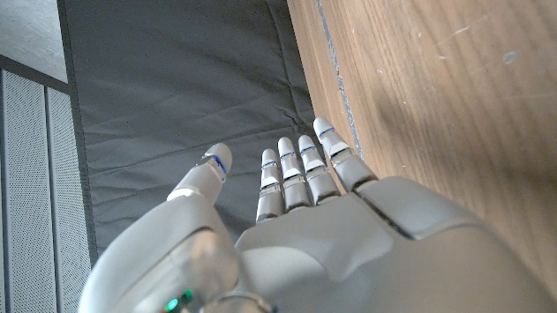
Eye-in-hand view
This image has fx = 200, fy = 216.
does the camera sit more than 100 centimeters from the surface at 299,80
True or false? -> false
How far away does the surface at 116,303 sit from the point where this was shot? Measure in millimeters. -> 42 millimeters
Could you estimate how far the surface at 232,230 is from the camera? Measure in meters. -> 0.589 meters
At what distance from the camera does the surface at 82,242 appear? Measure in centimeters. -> 101.4 centimeters
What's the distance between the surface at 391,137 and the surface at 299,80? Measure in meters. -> 0.446 meters
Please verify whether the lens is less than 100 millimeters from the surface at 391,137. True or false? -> false
